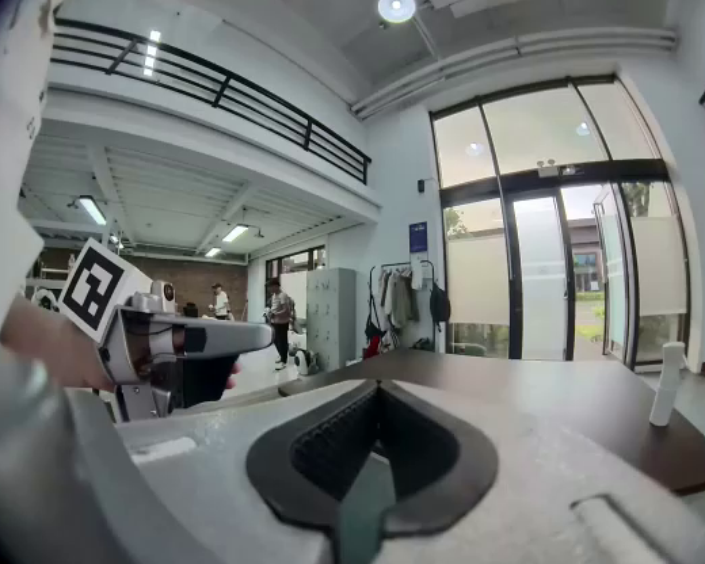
1. Give the pixel coordinates of the table.
553,404
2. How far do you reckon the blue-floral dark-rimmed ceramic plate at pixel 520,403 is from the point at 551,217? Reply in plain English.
I can't find the blue-floral dark-rimmed ceramic plate in this picture.
